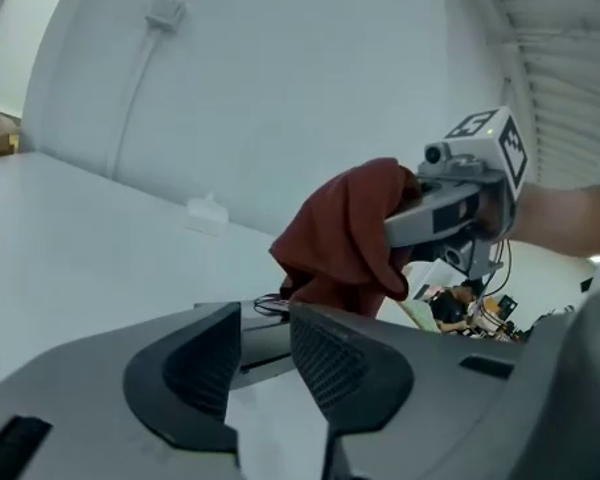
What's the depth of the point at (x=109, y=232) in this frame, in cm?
Around 25.8 centimeters.
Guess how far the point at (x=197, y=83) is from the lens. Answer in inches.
The point at (x=197, y=83) sits about 15.4 inches away.
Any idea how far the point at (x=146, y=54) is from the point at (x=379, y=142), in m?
Best guess: 0.841 meters.
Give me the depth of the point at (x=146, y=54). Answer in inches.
11.4 inches, roughly.
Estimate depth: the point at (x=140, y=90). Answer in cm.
33.5 centimeters or so.
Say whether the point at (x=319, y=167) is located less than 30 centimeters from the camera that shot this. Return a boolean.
false
